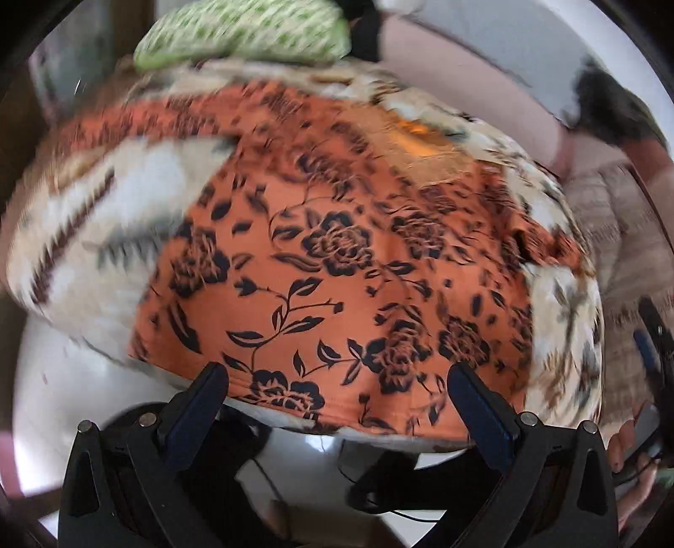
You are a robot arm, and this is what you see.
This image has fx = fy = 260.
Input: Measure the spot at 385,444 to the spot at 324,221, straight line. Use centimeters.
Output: 25.2 cm
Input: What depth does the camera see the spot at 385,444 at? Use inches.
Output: 9.4 in
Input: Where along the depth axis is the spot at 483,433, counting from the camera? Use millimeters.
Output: 72 mm
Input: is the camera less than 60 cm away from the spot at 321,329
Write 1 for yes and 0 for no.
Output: 1
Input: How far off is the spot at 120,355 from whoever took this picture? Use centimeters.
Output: 19.2 cm
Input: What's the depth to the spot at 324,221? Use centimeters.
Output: 27.5 cm
